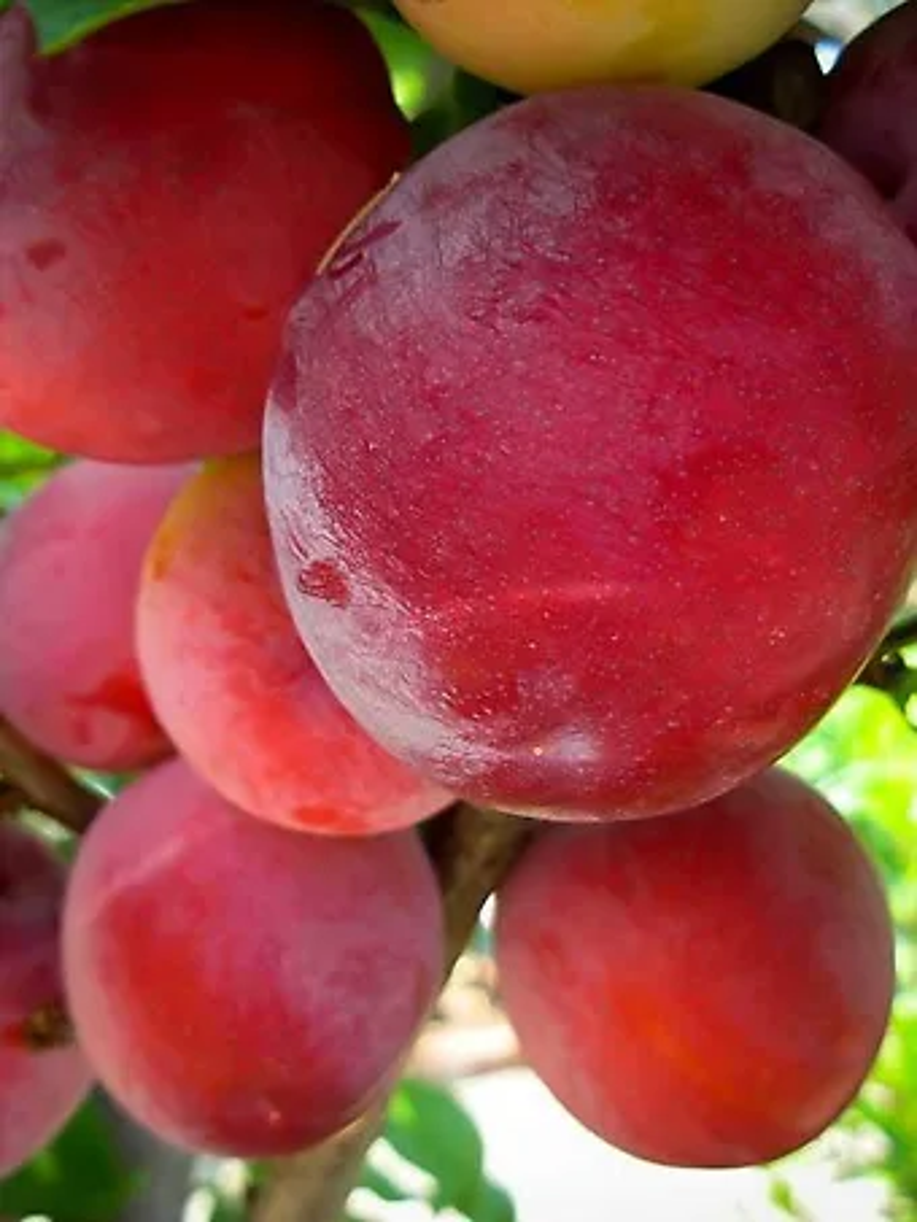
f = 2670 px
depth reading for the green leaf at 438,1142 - 425 mm
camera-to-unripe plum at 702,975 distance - 297 mm
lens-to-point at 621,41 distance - 224 mm
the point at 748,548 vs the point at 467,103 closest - the point at 748,548
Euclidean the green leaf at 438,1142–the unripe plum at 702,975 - 139 mm
